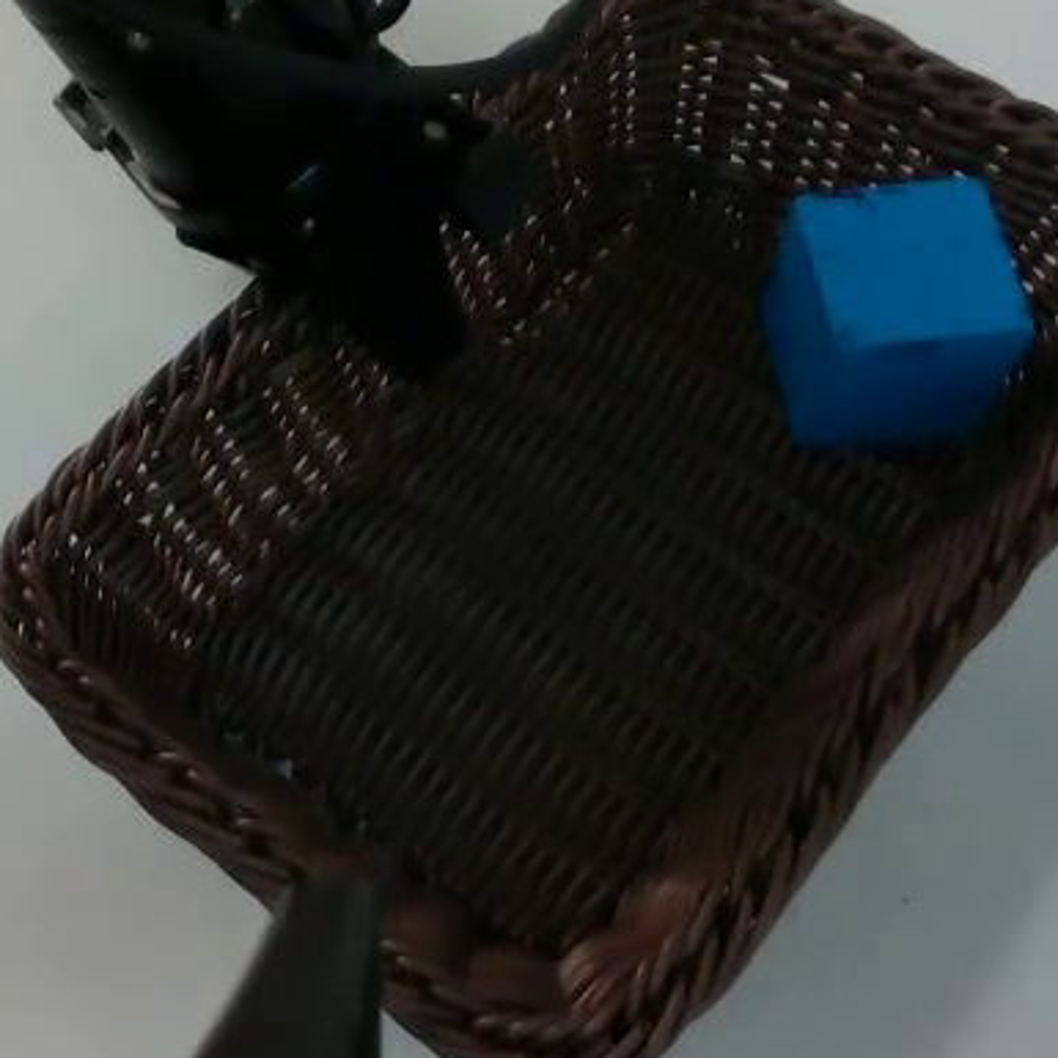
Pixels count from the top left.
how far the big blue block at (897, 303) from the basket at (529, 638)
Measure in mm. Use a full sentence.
The vector from the big blue block at (897, 303) to the basket at (529, 638) has a length of 126 mm.

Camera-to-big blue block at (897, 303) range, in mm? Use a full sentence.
The camera is separated from the big blue block at (897, 303) by 423 mm.

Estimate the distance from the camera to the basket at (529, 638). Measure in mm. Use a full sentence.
The camera's distance to the basket at (529, 638) comes out to 443 mm.

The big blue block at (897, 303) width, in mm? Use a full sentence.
The physical width of the big blue block at (897, 303) comes out to 69 mm.

